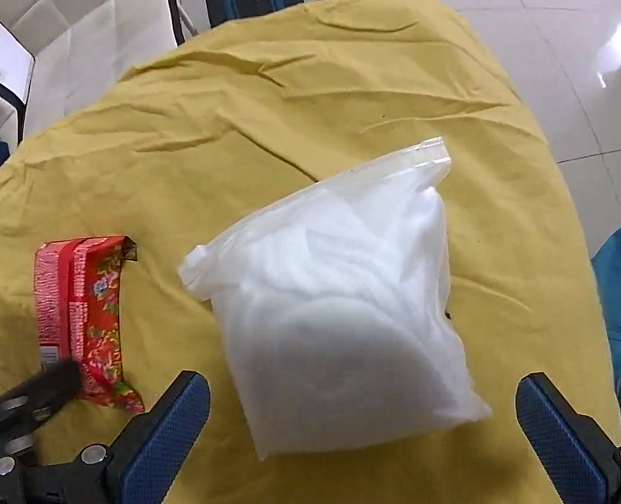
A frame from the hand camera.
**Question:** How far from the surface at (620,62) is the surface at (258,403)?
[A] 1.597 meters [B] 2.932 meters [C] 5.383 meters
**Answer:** A

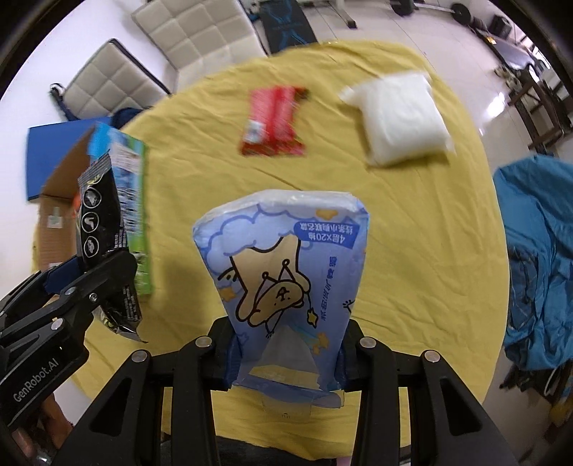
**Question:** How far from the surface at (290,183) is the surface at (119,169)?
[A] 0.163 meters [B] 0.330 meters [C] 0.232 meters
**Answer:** C

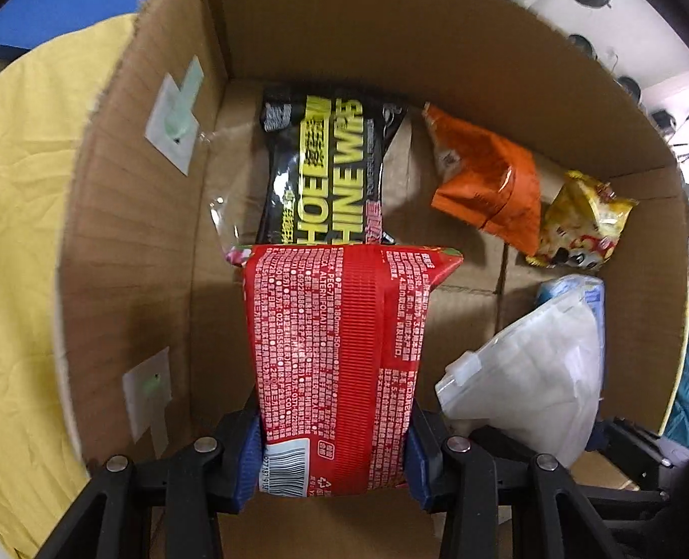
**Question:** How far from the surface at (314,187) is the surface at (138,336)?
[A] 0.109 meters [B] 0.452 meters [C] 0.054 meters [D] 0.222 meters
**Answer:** A

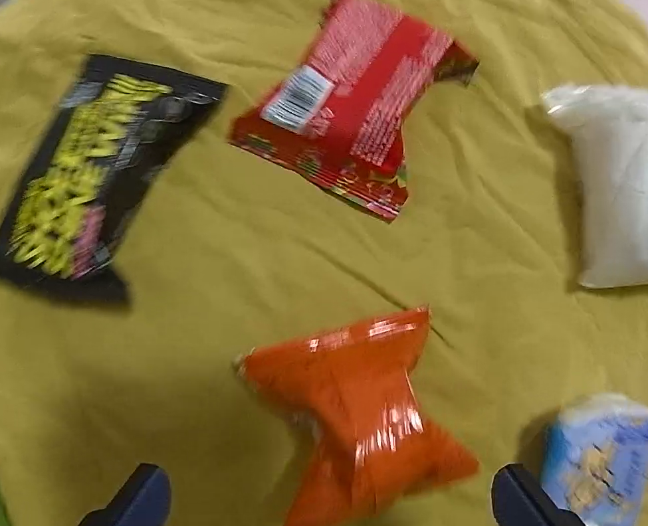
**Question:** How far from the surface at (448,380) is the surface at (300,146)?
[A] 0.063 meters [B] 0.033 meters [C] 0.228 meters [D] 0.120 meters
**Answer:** D

